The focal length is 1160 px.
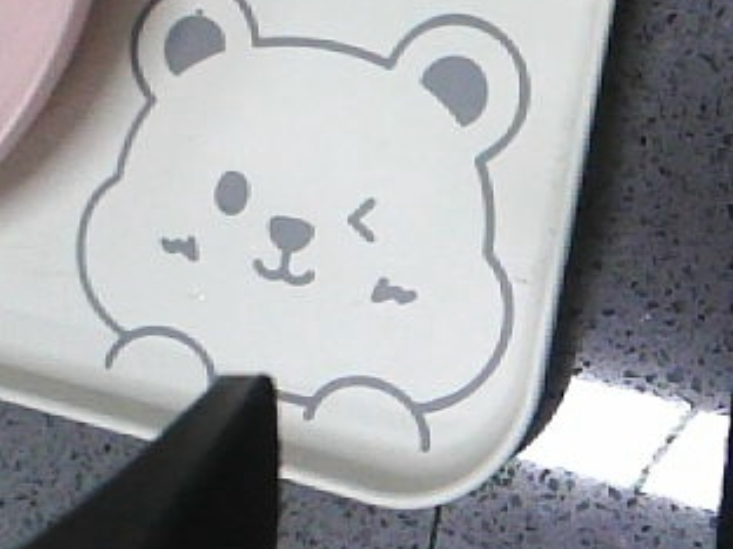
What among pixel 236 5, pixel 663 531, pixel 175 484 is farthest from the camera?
pixel 236 5

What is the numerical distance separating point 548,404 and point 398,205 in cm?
5.8

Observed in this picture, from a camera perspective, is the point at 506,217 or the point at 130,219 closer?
the point at 506,217

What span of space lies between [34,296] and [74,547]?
238mm

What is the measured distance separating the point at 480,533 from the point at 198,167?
0.112 meters

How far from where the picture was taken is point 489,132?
0.264 m

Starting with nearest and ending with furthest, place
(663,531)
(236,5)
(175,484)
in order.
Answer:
(175,484), (663,531), (236,5)

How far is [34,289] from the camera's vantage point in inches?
12.45

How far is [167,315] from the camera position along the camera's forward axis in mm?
301

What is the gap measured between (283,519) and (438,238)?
80 mm

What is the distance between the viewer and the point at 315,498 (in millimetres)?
291

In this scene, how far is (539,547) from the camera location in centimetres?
27.0

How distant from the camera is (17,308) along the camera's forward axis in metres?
0.318

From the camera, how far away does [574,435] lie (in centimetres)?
26.5

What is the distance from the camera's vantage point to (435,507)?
0.279m

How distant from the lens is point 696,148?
250 millimetres

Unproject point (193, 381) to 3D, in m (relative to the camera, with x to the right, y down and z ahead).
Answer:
(-0.042, 0.026, 0.299)

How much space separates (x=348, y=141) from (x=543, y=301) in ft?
0.210

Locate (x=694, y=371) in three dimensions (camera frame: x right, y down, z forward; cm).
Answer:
(7.2, 2.2, 25.3)

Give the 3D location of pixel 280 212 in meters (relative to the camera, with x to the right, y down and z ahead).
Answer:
(-0.021, -0.015, 0.287)

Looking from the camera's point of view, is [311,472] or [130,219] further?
[130,219]

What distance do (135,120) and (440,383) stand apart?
104mm

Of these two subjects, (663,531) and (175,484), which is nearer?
(175,484)
